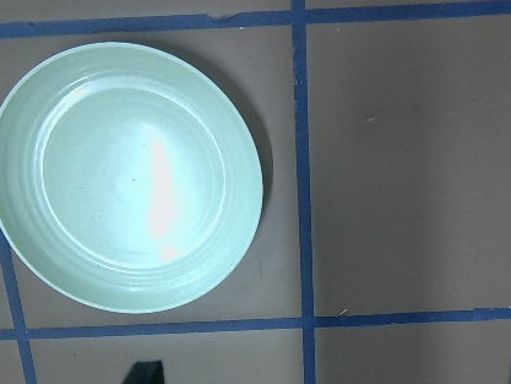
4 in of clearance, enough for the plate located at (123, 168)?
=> No
